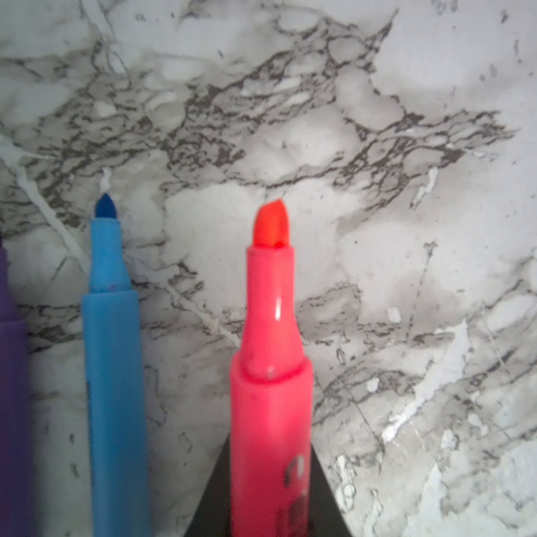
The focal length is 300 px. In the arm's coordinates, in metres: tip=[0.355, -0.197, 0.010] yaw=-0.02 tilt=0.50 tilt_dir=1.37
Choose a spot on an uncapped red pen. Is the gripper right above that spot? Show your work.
Uncapped red pen: at (270, 372)
Spot straight below the gripper: (262, 437)
Gap right in the picture ≈ -0.004 m
Gap up in the picture ≈ 0.034 m
Picture right, in the arm's axes = (cos(yaw), sin(yaw)) = (cos(-0.02), sin(-0.02)) = (1.000, -0.020)
Picture up, in the arm's axes = (-sin(yaw), cos(yaw)) = (0.020, 1.000)
Move = gap right * picture right + gap up * picture up = -0.004 * (1.000, -0.020) + 0.034 * (0.020, 1.000) = (-0.003, 0.034) m
Target = tip + move = (0.355, -0.197) + (-0.003, 0.034) = (0.352, -0.163) m
Distance to move = sqrt((-0.003)^2 + 0.034^2) = 0.034 m
Lined up (within 0.02 m)? 0.034 >= 0.02, so no
